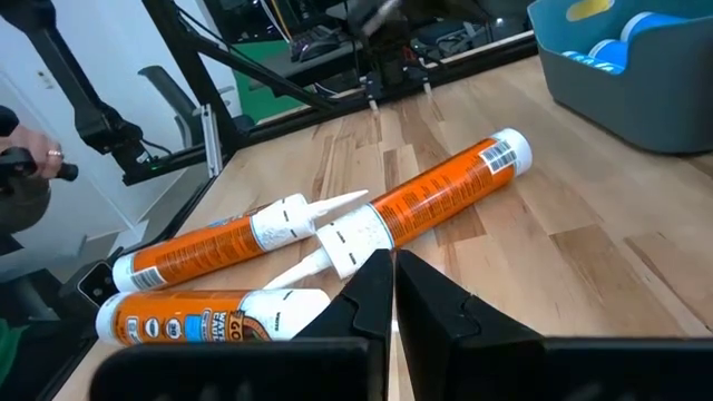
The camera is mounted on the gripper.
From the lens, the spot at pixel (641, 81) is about 29.7 centimetres away.
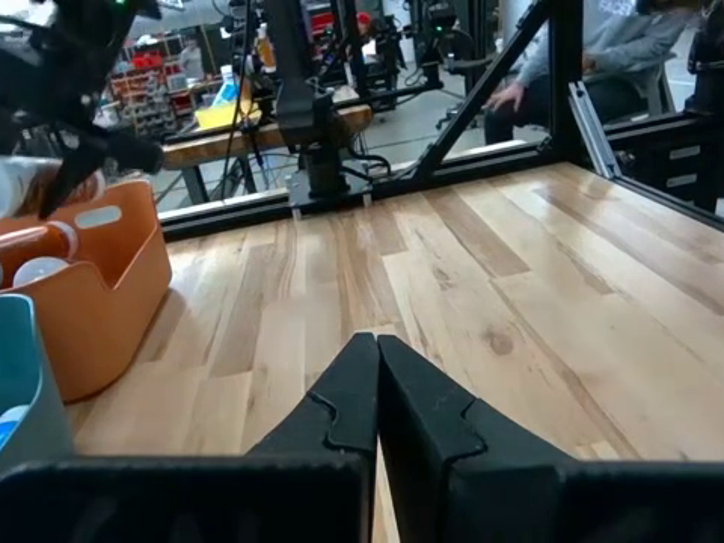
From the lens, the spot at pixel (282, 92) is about 67.0 centimetres away.
